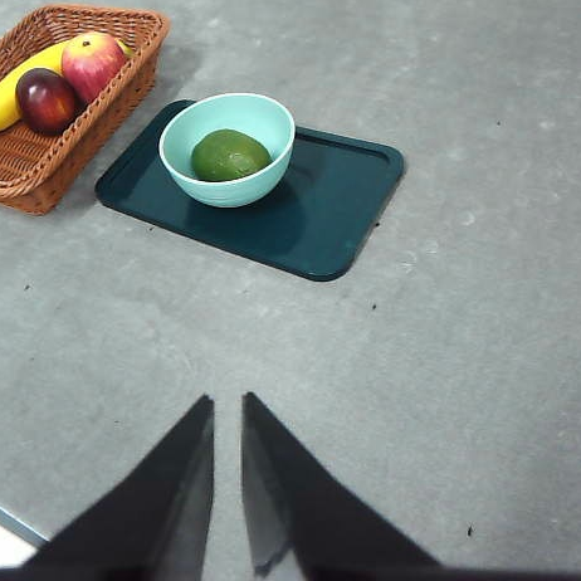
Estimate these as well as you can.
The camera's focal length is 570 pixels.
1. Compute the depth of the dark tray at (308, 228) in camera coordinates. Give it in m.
0.489m or so.
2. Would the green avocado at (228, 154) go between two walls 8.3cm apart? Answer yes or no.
yes
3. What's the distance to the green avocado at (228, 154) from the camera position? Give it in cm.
49.0cm, roughly.
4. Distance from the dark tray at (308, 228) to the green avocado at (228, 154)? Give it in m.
Roughly 0.095m in a straight line.
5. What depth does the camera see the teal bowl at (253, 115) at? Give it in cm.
Roughly 52.0cm from the viewpoint.
